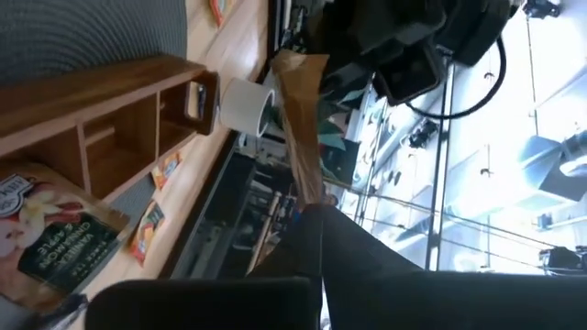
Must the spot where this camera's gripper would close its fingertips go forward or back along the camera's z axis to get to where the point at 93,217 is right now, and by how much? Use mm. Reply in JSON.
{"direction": "forward", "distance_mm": 73}

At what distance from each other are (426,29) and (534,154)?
3.060 m

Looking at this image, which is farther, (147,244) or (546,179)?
(546,179)

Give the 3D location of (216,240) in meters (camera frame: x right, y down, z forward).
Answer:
(-0.728, 0.718, 2.913)

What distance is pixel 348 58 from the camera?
0.754 ft

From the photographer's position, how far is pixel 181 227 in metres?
0.531

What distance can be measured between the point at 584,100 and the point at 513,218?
1.138 m

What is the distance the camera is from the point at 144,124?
0.249m

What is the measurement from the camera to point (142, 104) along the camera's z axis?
240 mm

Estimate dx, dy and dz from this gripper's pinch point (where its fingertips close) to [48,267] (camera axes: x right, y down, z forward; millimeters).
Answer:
(-138, 34, 46)

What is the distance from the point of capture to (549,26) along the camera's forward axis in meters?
3.020

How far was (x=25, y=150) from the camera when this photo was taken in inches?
7.12

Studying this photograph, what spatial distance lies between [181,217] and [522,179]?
296.0 cm

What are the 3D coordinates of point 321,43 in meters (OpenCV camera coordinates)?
(0.024, -0.098, 0.235)

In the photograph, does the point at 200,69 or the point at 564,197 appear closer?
the point at 200,69

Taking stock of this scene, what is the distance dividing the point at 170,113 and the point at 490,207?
3069mm

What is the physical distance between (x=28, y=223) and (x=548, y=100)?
11.924 feet

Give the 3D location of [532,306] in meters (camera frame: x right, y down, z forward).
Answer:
(0.029, 0.017, 0.036)

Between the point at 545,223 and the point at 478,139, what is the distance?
1.053 metres

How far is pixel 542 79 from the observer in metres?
2.851

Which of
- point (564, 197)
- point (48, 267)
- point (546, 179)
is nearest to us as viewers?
point (48, 267)

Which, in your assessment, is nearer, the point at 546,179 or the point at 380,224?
the point at 546,179

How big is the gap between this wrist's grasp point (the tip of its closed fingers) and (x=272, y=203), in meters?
2.818

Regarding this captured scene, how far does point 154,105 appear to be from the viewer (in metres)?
0.239

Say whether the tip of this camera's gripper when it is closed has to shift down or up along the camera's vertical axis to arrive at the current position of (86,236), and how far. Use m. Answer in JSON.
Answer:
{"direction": "down", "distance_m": 0.023}

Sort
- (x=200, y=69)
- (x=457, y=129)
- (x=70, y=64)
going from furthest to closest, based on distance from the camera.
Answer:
(x=457, y=129)
(x=200, y=69)
(x=70, y=64)

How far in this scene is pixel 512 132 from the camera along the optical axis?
283.2cm
